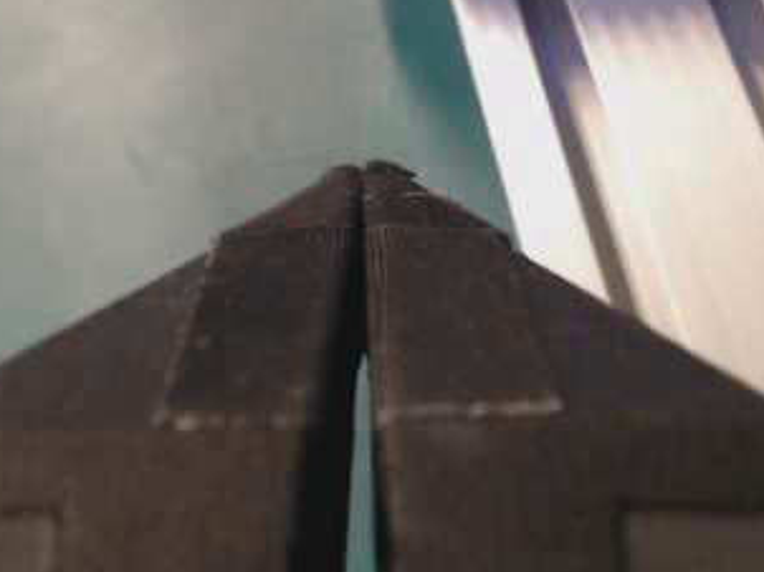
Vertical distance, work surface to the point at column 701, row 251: 2.8 cm
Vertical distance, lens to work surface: 23.6 cm
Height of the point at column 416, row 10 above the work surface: 0.0 cm
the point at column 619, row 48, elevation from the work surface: 2.7 cm
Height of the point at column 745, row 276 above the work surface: 2.8 cm
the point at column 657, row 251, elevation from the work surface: 2.9 cm
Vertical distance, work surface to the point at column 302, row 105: 0.0 cm
